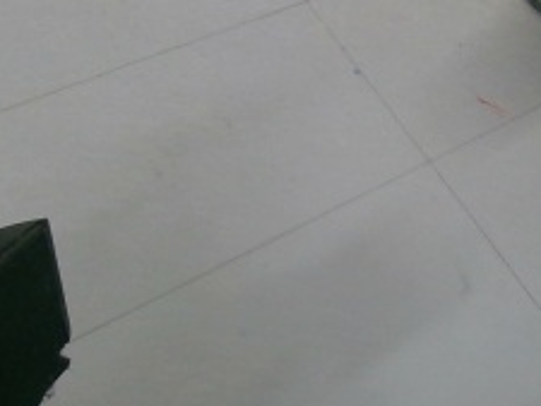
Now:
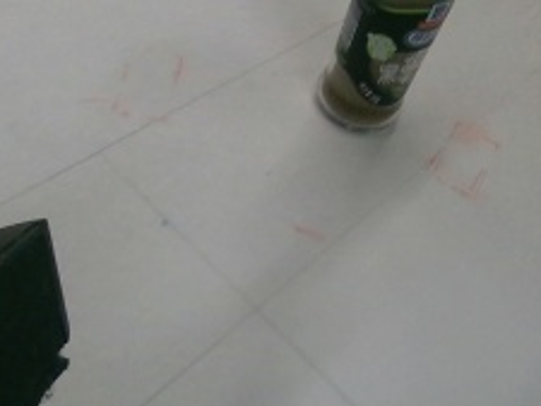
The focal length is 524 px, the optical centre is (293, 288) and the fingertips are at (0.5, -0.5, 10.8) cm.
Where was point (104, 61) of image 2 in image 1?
out of view
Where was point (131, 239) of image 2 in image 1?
[324, 80]
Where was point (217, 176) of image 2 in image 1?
[411, 39]
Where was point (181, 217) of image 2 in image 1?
[372, 69]
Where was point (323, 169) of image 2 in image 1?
[516, 50]
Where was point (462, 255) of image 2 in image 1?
out of view
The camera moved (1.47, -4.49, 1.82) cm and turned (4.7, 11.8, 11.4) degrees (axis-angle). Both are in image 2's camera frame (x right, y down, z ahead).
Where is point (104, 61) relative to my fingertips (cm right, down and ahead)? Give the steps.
Same point in image 1: out of view, so can't triangulate
Depth by eye ≈ 23.3 cm
Right of the camera = (x − centre x) × depth ÷ focal length = (104 − 293) × 23.3 ÷ 524 = -8.4 cm
Down from the camera = (y − centre y) × depth ÷ focal length = (61 − 288) × 23.3 ÷ 524 = -10.1 cm
Offset = (right, down, depth) − fingertips = (-8.4, -10.1, 23.3) − (0.5, -0.5, 10.8) = (-8.9, -9.6, 12.5) cm
Between the fingers? no
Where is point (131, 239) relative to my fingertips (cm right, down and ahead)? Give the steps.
Same point in image 1: (324, 80)
Lens distortion: small
Corrected for the turn = (324, 80) rotated by (-4.7, -11.8, -11.4) degrees = (180, 134)
Disparity in y = 134 − 239 = -105 px
Pixels from centre = 134 − 288 = -154 px
Depth = (focal length × move down − pixels from centre × move ahead) ÷ disparity = (524 × (-4.49) − (-154) × 1.82) ÷ (-105) = (-2352.76 − (-280.28)) ÷ (-105) = -2072.48 ÷ (-105) = 19.7 cm
Right of the camera = (x − centre x) × depth ÷ focal length = (131 − 293) × 19.7 ÷ 524 = -6.1 cm
Down from the camera = (y − centre y) × depth ÷ focal length = (239 − 288) × 19.7 ÷ 524 = -1.8 cm
Offset = (right, down, depth) − fingertips = (-6.1, -1.8, 19.7) − (0.5, -0.5, 10.8) = (-6.6, -1.3, 8.9) cm
Between the fingers? no
